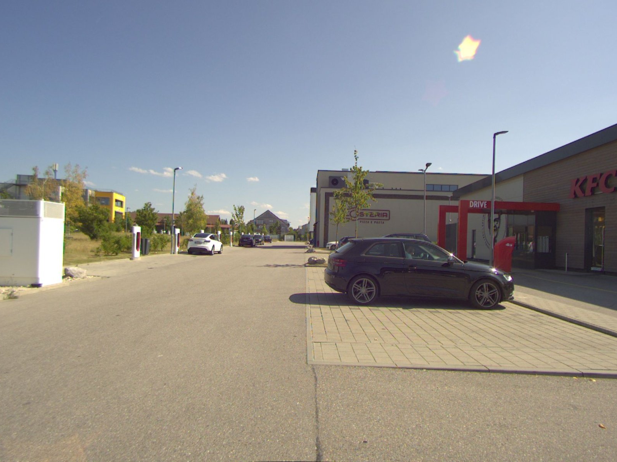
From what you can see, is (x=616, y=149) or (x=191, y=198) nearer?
(x=616, y=149)

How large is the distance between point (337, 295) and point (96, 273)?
8774 millimetres

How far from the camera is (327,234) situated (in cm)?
4493

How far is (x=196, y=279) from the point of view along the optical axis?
11.6 m

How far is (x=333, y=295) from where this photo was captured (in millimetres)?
8772

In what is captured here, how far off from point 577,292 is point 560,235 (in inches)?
455

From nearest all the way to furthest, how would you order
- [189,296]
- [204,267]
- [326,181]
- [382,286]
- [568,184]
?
1. [382,286]
2. [189,296]
3. [204,267]
4. [568,184]
5. [326,181]

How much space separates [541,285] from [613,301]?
261 centimetres

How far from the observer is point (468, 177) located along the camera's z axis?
160 feet

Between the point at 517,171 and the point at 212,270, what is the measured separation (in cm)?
2043

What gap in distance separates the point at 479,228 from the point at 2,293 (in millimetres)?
29164

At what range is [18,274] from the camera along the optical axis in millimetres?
9859

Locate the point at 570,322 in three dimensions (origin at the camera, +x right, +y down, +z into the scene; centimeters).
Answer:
(463, 155, 689)

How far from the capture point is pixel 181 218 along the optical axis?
6359 cm

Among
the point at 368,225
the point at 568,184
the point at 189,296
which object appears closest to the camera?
the point at 189,296

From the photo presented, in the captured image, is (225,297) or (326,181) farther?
(326,181)

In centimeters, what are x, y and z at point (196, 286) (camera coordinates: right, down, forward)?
(-304, 145, 1015)

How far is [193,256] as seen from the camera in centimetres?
2318

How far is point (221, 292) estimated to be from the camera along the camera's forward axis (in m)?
9.23

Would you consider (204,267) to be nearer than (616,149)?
Yes

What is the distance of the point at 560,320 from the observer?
7.08 meters

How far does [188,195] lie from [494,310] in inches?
2682

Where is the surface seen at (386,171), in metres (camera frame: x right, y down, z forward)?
(9.88, -7.30, 48.62)
